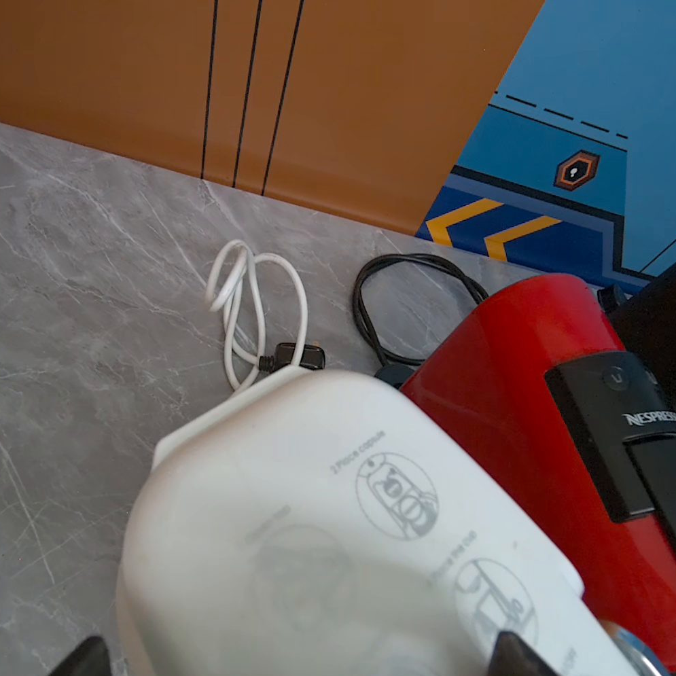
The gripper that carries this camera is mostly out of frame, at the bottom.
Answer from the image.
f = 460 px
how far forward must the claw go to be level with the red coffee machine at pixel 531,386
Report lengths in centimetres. 15.1 cm
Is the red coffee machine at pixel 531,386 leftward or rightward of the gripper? right
